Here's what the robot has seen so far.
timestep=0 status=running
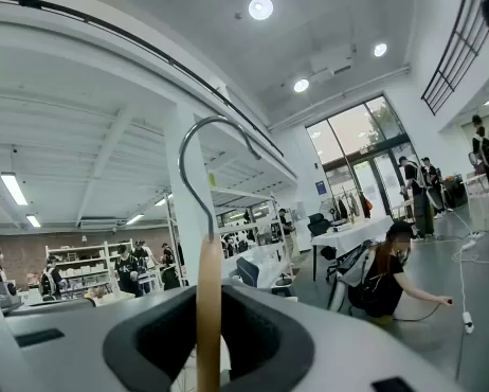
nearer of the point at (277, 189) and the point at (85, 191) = point at (85, 191)
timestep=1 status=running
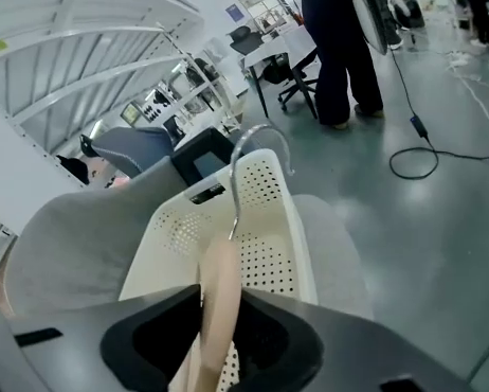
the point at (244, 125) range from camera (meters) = 2.28
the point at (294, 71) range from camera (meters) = 1.15
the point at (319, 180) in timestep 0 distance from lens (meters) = 5.73
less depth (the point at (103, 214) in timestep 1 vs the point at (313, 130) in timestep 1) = point at (103, 214) in timestep 1
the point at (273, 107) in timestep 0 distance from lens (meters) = 6.37
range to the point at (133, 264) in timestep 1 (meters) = 0.21
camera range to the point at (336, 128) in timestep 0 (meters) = 5.77
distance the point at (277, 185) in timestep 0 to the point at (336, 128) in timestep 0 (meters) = 3.20
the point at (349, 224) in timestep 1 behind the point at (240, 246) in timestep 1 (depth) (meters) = 0.44
